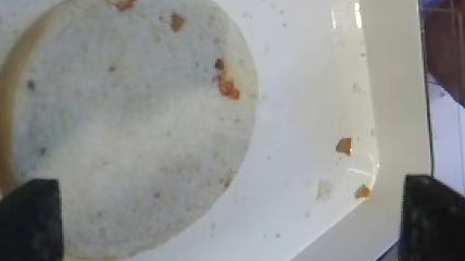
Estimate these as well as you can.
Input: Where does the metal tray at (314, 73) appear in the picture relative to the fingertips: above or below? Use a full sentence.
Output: The metal tray at (314, 73) appears above the fingertips in the picture.
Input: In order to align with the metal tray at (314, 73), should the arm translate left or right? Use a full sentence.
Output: In this image, the metal tray at (314, 73) sits on the gripper's right.
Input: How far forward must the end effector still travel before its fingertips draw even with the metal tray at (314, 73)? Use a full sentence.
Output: Measured along the approach axis, the fingertips are short of the metal tray at (314, 73) by 114 millimeters.
